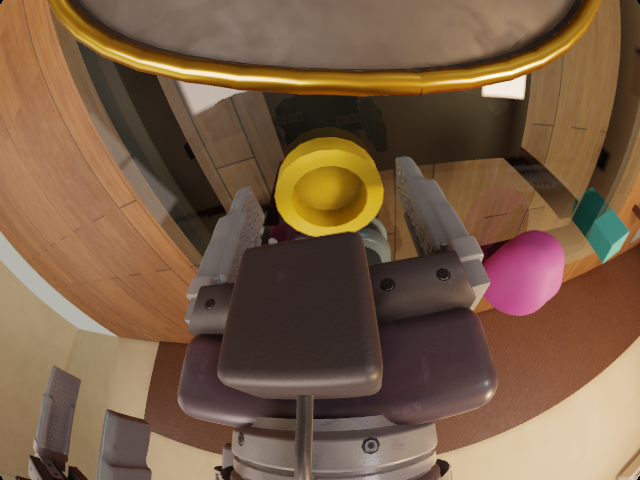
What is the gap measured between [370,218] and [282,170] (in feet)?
0.255

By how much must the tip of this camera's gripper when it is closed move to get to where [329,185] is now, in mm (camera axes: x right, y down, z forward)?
(4, -9, 35)

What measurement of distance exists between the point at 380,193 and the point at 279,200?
7.4cm

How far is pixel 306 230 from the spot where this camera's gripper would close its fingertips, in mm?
50

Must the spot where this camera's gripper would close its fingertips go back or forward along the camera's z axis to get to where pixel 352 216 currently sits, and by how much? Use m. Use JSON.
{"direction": "forward", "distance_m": 0.036}

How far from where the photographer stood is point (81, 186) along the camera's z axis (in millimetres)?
625

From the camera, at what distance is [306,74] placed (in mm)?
107

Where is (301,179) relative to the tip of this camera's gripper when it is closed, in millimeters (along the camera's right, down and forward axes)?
(-18, -13, 30)

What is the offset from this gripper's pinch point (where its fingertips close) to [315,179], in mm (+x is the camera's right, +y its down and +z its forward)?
(-7, -13, 30)

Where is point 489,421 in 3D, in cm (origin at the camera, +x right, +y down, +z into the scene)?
(110.3, 118.1, 95.6)

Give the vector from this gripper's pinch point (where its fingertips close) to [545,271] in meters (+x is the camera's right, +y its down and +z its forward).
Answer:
(0.235, 0.068, 0.018)

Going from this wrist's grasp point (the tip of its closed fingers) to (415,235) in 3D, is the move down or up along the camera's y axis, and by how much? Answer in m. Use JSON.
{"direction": "down", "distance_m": 0.032}

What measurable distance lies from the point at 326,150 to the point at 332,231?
0.237 feet

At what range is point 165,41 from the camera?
0.090 metres

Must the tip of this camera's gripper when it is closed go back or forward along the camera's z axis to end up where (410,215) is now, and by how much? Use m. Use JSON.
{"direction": "back", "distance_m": 0.028}

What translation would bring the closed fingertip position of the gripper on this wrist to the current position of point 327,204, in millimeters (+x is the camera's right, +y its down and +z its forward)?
(3, 4, 49)

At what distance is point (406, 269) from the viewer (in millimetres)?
70

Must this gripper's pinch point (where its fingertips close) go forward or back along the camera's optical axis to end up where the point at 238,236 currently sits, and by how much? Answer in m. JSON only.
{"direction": "back", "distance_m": 0.035}

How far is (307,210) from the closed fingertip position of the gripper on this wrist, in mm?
47

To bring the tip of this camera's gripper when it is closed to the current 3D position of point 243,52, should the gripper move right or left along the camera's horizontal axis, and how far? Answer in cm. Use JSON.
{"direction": "left", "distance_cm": 4.9}
